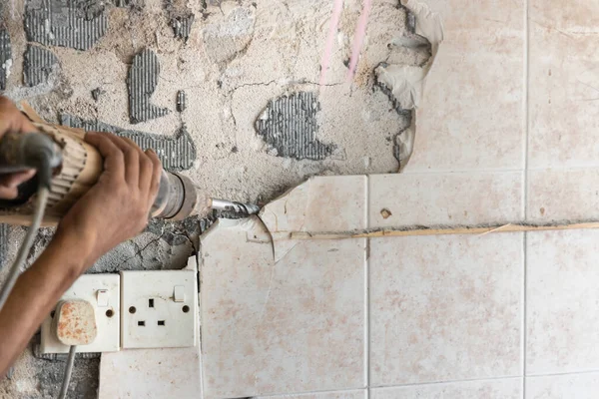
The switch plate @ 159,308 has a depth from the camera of 41.6 inches.
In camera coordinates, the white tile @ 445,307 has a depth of 44.5 inches.
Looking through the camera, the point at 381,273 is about 43.8 inches away.
